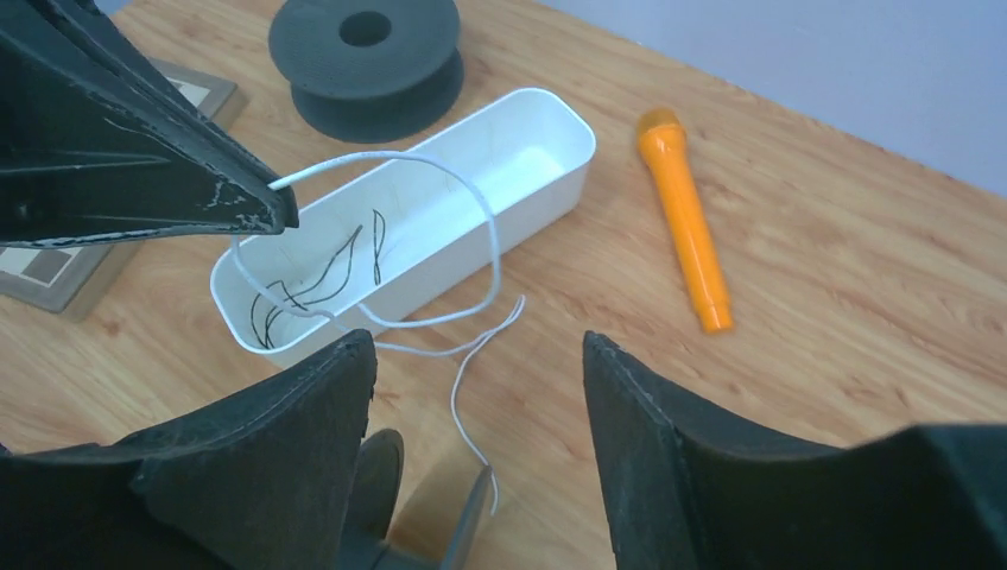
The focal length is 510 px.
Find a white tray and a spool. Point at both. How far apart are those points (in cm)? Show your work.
White tray: at (519, 147), depth ≈ 53.0 cm
Spool: at (365, 54), depth ≈ 51.2 cm
Gap in the image plane ≈ 18.1 cm
Depth gap = 53.0 - 51.2 = 1.8 cm
Straight-line distance = √(gap in the image plane² + depth gap²) = √(18.1² + 1.8²) = 18.2 cm
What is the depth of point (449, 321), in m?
0.46
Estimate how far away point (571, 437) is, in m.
0.41
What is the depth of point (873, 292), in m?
0.47
